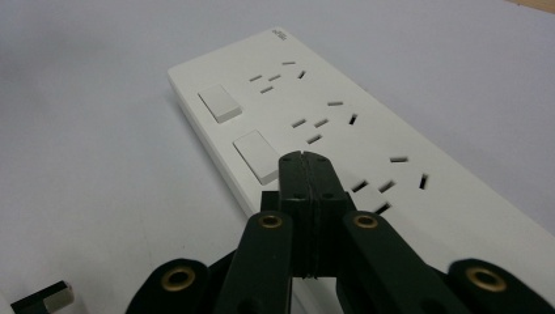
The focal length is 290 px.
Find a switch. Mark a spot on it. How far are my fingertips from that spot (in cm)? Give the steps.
Where the fingertips would meet: at (299, 178), depth ≈ 11.2 cm
Switch: at (257, 156), depth ≈ 12.9 cm
Forward = object depth - fingertip depth = 12.9 - 11.2 = 1.7 cm
Right of the fingertips ≈ -1.8 cm
Down from the fingertips ≈ -0.9 cm
Distance = sqrt(forward^2 + right^2 + down^2) = sqrt(1.7^2 + (-1.8)^2 + (-0.9)^2) = 2.6 cm
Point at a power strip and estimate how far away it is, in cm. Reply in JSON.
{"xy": [365, 138], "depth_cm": 13.1}
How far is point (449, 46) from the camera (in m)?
0.210
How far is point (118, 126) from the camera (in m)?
0.183
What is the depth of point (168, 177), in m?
0.156
